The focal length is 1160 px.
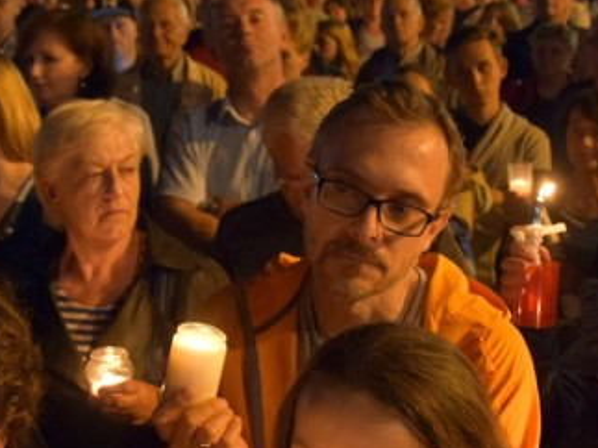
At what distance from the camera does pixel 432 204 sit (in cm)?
258

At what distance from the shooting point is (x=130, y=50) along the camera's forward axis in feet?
28.8

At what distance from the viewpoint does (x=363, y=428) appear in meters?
1.90

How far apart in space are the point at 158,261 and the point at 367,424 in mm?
1624

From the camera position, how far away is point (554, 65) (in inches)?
303

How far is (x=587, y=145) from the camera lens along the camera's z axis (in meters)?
5.56

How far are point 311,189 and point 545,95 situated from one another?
5.46m

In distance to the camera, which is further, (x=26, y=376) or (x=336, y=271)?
(x=336, y=271)

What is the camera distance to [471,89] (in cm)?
621

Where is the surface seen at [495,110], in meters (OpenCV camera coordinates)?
(1.05, -0.61, 6.27)

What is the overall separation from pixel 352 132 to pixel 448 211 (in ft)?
0.95

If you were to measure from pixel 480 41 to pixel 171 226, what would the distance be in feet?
7.11

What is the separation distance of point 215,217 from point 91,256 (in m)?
1.79

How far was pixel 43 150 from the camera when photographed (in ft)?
11.5

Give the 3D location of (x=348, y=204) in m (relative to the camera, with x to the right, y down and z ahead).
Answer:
(0.11, -0.04, 2.56)

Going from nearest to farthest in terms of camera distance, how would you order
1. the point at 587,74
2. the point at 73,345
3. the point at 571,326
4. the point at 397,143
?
the point at 397,143
the point at 73,345
the point at 571,326
the point at 587,74

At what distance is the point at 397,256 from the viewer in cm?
257

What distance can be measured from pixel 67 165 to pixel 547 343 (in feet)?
6.03

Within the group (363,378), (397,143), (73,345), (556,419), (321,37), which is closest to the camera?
(363,378)

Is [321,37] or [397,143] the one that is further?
[321,37]

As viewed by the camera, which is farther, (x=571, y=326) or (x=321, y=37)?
(x=321, y=37)

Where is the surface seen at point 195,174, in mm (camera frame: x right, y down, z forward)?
(-489, -230, 5454)

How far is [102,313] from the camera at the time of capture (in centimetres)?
334
